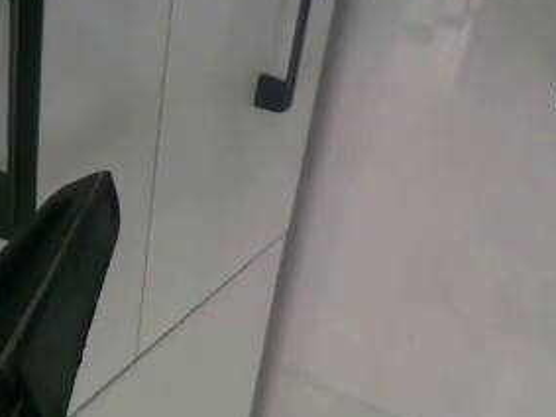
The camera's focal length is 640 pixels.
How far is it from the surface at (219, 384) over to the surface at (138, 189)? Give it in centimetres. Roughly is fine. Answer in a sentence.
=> It comes to 26 cm.
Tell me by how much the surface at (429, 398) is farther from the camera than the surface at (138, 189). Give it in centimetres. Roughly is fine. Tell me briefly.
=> Close to 35 cm.
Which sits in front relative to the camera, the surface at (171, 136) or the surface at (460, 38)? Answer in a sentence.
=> The surface at (171, 136) is in front.
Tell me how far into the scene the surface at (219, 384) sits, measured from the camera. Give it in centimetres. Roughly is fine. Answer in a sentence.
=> The depth is 55 cm.
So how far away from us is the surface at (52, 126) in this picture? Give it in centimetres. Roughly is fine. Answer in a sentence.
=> The surface at (52, 126) sits about 27 cm away.
